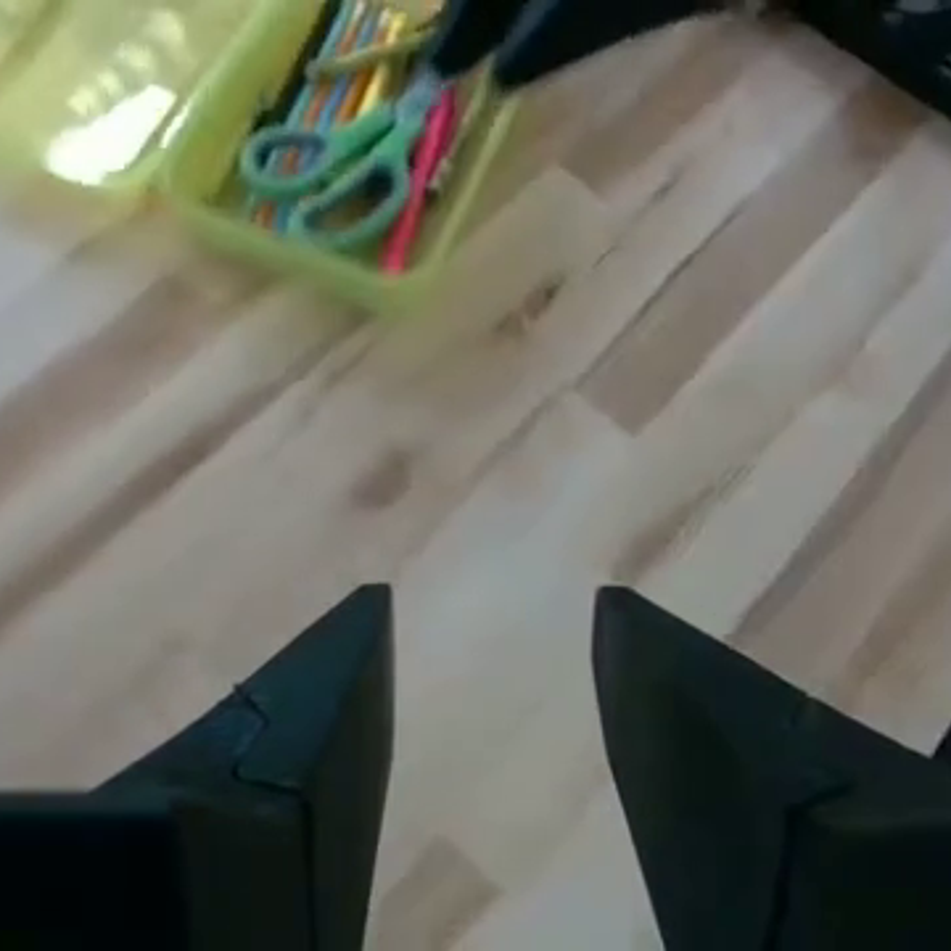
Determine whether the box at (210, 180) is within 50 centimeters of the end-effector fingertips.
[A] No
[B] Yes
B
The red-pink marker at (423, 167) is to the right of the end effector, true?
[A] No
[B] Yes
A
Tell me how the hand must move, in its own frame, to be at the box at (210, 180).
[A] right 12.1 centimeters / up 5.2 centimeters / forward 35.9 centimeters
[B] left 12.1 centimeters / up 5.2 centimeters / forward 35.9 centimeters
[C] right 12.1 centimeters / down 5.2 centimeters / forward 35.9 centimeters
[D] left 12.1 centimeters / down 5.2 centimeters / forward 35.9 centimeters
B
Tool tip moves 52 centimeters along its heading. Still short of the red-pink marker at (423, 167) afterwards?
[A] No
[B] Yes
A
